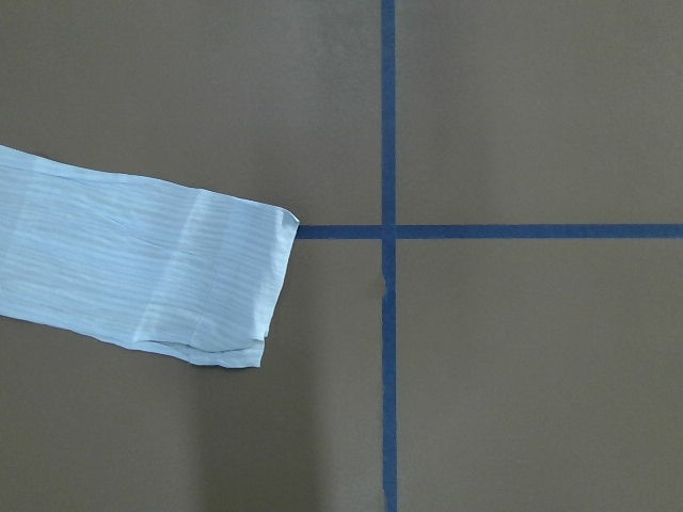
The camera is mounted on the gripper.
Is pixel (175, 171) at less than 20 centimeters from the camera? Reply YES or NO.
NO.
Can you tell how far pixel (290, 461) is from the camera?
34.8 centimeters.
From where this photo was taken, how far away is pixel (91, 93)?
36.4 centimeters.
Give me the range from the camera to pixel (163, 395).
35.3 centimeters.
